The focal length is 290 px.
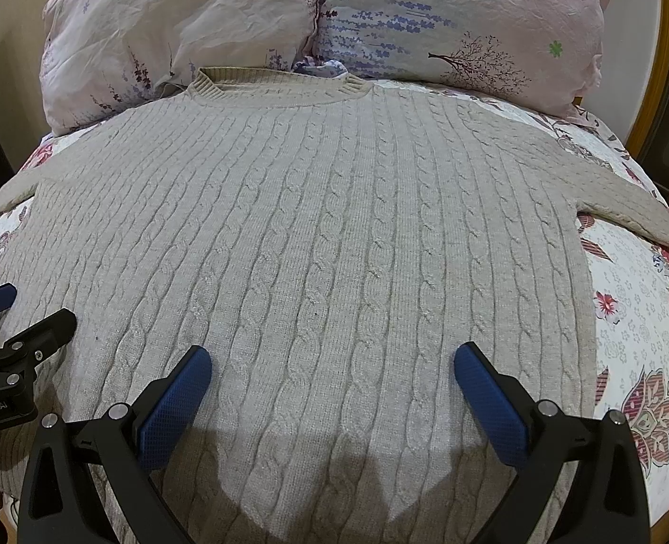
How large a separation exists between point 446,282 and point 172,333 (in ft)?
0.379

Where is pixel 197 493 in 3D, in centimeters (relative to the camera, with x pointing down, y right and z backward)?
(7.8, -4.8, -7.2)

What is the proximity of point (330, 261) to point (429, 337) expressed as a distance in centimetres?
5.1

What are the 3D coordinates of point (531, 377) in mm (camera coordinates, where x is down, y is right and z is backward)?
(42, 78, -91)

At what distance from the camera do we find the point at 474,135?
188mm

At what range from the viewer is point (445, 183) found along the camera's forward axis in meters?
0.153

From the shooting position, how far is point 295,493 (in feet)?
0.246

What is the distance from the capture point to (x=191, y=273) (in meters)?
0.120

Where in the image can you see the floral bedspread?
[642, 327]

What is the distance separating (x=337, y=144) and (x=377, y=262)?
0.318ft

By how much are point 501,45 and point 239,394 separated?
360 millimetres

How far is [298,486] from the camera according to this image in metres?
0.077

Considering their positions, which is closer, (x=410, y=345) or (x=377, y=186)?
(x=410, y=345)

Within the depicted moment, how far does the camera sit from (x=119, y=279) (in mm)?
117

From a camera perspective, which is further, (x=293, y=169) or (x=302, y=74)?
(x=302, y=74)

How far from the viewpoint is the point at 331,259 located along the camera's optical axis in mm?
124

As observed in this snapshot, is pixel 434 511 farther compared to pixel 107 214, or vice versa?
pixel 107 214

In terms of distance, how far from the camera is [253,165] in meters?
0.166
